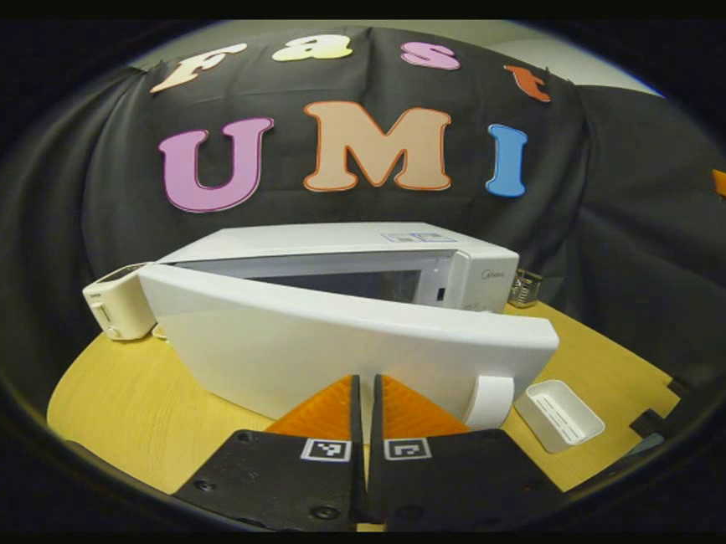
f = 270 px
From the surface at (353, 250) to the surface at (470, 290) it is 145mm.
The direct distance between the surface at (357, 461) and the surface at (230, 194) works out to 619mm.
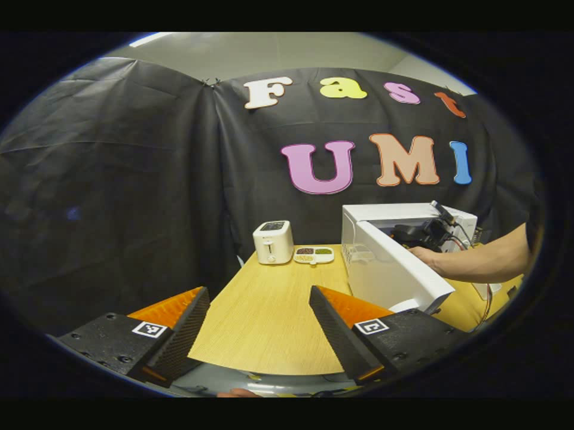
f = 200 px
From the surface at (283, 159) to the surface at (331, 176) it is 227mm.
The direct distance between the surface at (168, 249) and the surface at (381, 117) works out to 1099mm.
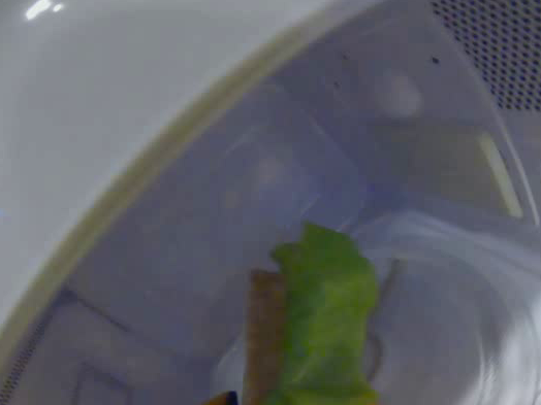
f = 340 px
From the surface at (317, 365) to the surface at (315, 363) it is 1mm.
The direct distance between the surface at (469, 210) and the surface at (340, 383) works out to 186mm.
